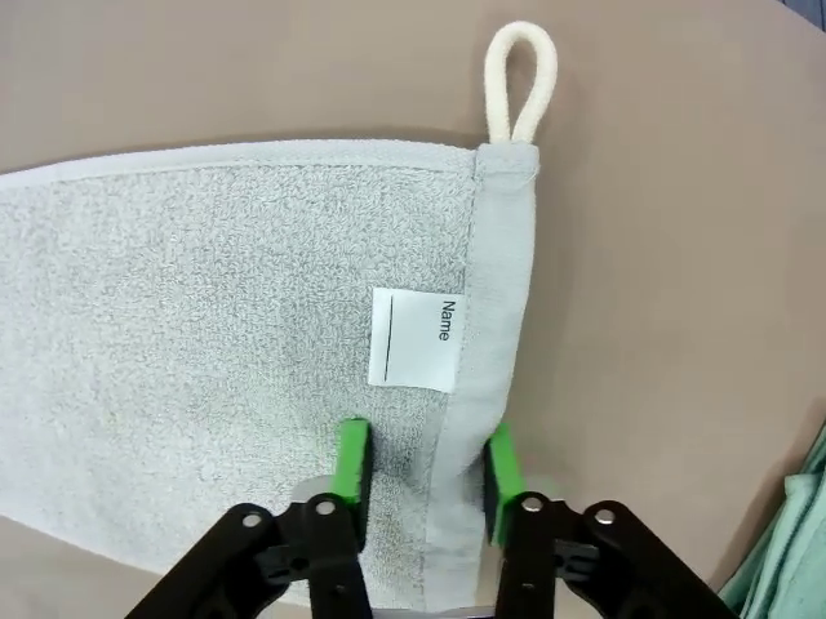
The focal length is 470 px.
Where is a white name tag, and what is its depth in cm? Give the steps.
Location: (416, 338)
Edges: (411, 387), (420, 292)
Size in the image = √((420 − 411)² + (387 − 292)²) = 95 px
True size ≈ 3.1 cm
Depth = focal length × true size / size in the image = 470 × 3.1 / 95 = 15.3 cm
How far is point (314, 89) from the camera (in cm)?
12.1
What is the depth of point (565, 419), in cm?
15.3
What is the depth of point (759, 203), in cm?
12.6
